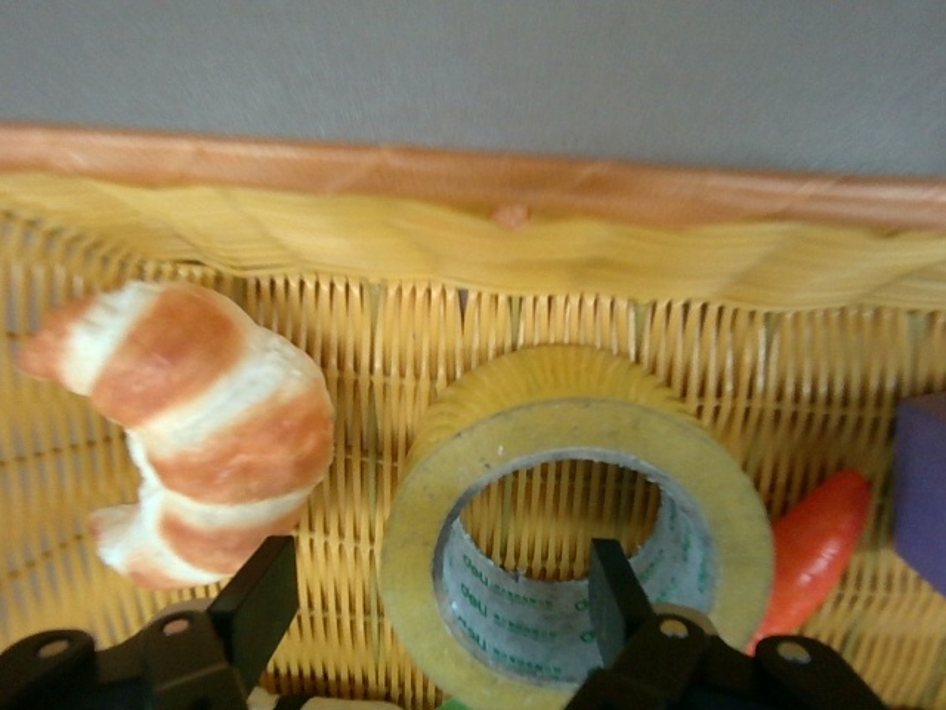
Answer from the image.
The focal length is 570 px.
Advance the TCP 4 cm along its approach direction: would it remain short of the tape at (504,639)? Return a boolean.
false

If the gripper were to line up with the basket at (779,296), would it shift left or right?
right

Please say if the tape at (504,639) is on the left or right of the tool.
right

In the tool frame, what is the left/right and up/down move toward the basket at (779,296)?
right 10.2 cm, then up 8.1 cm

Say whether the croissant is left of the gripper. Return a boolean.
true

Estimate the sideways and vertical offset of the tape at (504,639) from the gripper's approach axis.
right 1.9 cm, then down 3.0 cm

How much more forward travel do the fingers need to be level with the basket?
roughly 1.5 cm

